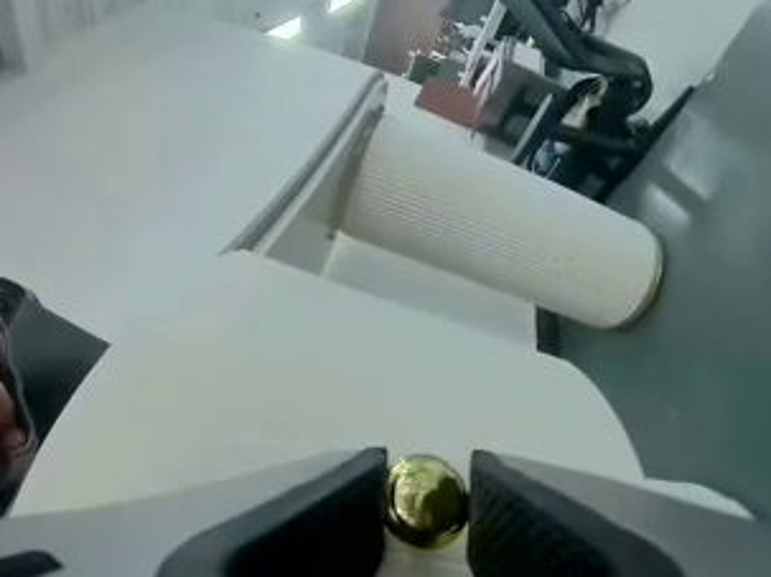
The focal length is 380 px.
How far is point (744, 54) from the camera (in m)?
0.666
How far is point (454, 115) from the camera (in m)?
1.810
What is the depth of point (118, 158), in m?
0.984
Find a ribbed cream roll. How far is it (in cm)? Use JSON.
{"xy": [431, 196], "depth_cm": 71.5}
